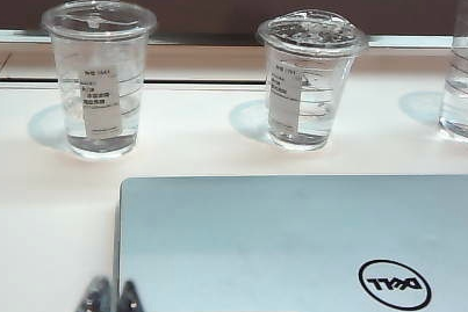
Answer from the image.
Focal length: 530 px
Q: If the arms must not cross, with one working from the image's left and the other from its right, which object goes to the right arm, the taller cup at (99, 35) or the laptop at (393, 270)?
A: The laptop
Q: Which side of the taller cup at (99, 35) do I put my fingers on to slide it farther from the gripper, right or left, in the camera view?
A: Right
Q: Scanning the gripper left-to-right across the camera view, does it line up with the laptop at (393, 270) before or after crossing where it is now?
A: After
